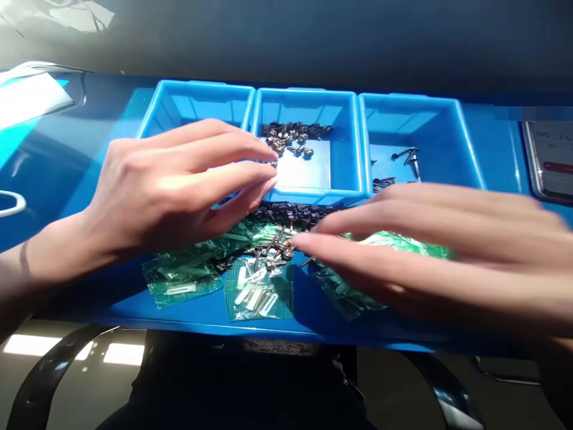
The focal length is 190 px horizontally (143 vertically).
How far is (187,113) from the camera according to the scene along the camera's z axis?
0.203 meters

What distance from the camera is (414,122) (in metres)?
0.239

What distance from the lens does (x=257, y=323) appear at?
160mm

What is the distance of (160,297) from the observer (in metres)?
0.148

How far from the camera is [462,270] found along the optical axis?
7.7cm

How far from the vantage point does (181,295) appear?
0.152 metres

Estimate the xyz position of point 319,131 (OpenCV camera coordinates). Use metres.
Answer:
(0.037, -0.129, 0.229)

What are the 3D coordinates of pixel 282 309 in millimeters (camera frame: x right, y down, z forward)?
(-4, 108, 167)

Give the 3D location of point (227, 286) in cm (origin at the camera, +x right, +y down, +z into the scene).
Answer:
(-5.3, 8.5, 16.2)

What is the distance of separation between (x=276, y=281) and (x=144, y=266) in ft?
0.390

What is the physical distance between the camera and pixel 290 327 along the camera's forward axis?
16.5 centimetres

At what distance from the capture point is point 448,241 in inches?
3.26

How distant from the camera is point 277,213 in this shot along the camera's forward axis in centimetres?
18.7
